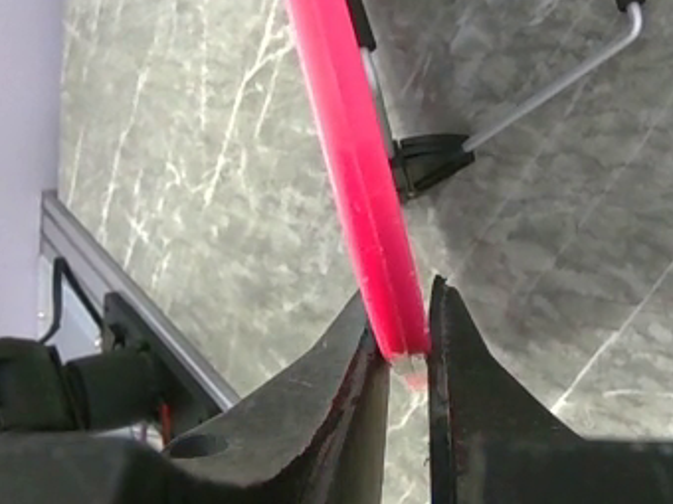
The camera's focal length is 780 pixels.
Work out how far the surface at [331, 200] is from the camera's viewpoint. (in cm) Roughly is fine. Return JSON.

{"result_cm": 44}

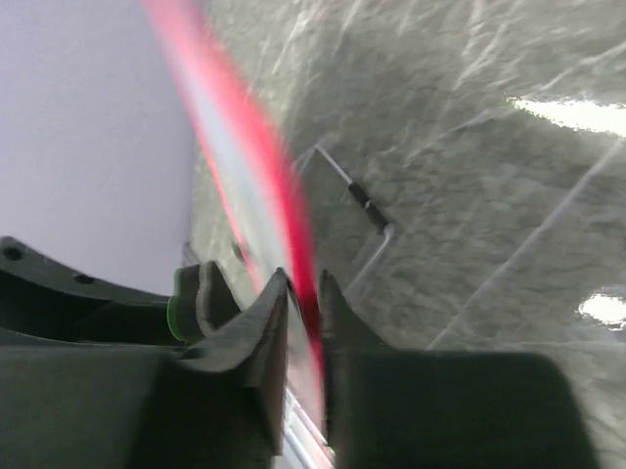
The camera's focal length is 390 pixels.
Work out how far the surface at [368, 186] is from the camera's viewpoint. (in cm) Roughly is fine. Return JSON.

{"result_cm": 35}

